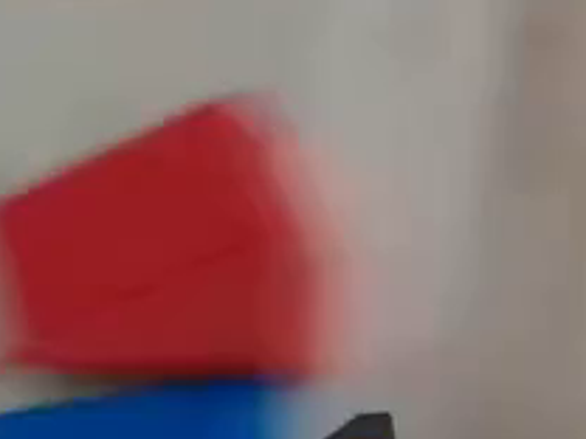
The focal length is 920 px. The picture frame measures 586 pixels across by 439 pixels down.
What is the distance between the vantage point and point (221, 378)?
18.5cm

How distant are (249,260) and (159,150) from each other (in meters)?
0.03

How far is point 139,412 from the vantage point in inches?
7.59

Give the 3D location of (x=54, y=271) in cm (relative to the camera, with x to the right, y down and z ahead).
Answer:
(-4.6, 1.1, 19.6)

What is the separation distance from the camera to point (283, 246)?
0.18 metres

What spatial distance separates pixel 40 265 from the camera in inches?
7.78

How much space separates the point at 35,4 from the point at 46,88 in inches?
0.93

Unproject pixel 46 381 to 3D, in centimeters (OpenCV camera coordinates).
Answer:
(-5.4, 3.8, 22.3)

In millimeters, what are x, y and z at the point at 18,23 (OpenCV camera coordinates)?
(-66, -48, 255)

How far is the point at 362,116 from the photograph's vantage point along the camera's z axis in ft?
0.70

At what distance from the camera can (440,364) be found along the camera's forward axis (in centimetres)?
19.1

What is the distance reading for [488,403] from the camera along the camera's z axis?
18.5 cm

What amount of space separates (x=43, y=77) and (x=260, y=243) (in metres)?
0.10

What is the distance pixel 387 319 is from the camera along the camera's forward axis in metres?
0.20

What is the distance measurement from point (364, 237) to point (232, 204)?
1.37 inches

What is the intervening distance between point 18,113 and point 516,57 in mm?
124

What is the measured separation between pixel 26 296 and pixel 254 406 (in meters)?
0.05

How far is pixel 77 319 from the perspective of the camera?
7.54 inches
